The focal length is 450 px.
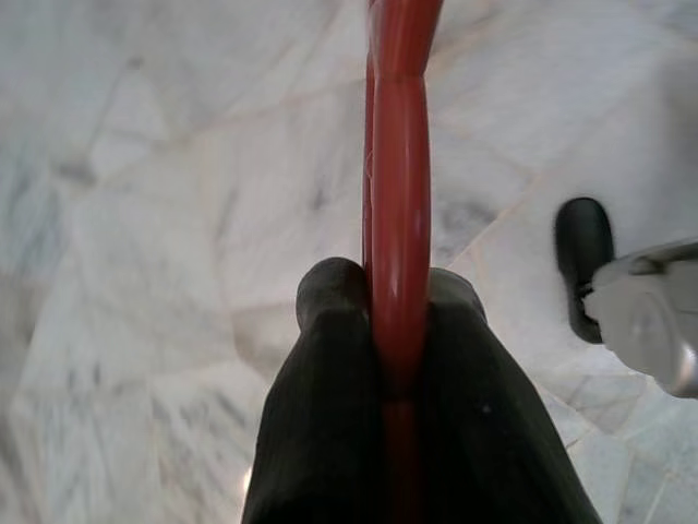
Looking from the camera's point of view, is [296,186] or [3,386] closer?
[296,186]

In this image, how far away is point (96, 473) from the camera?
91.6cm

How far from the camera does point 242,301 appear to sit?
771mm

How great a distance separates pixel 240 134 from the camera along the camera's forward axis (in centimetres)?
74.3

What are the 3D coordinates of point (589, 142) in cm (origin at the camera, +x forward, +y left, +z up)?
(58.1, -31.2, 15.9)

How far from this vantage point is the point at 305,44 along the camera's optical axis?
2.231ft

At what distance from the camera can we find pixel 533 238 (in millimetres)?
613

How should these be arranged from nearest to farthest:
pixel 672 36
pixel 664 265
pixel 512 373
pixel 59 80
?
pixel 512 373 < pixel 664 265 < pixel 672 36 < pixel 59 80

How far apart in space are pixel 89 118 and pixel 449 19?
685 millimetres

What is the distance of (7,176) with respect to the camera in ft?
2.97

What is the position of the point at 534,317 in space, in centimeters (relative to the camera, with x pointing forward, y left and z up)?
(62.4, -25.7, -7.6)

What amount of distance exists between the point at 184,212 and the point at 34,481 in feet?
2.35

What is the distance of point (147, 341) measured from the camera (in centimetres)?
84.5

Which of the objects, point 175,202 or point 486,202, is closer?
point 486,202

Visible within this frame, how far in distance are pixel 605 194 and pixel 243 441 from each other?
71.2 cm

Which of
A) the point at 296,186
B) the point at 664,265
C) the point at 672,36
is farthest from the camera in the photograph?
the point at 296,186

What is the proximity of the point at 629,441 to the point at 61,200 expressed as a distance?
1.06 m

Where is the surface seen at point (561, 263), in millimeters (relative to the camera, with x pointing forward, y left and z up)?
(598, -282, -1)

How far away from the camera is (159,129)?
80.8 centimetres

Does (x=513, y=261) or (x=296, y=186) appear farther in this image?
(x=296, y=186)

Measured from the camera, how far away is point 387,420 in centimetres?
6.3

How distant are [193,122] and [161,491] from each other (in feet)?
2.34

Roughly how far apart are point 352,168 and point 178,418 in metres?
0.58
